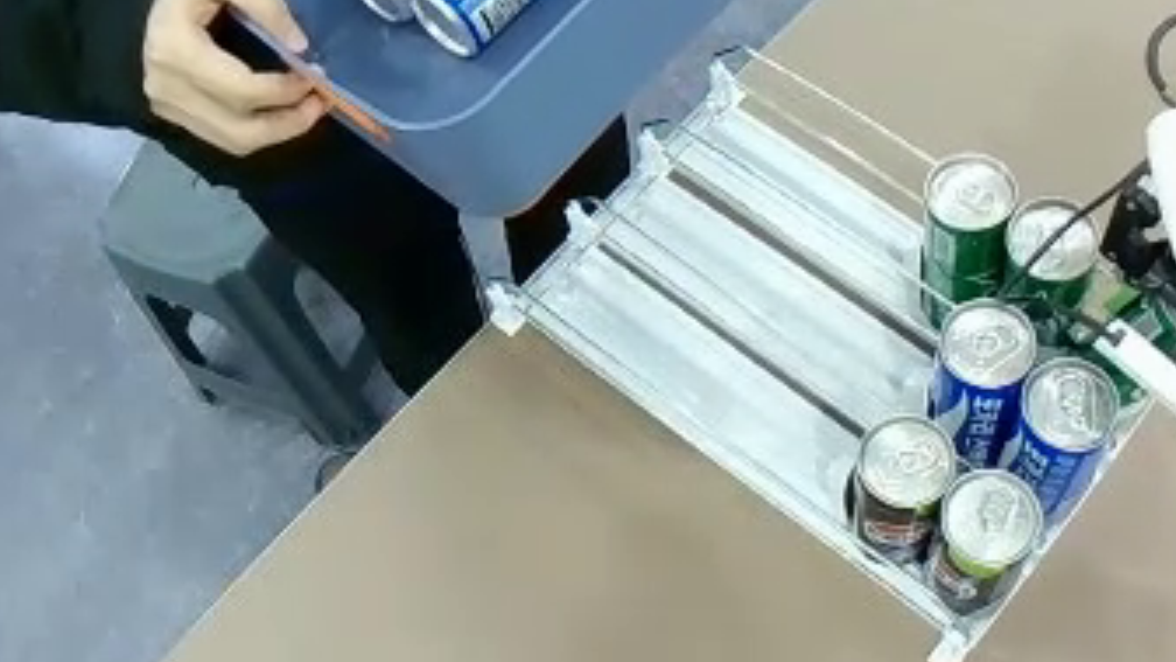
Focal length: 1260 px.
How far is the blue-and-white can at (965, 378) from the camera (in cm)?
66.6
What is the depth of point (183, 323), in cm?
171.8
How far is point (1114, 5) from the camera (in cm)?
90.0
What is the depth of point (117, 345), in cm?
192.8
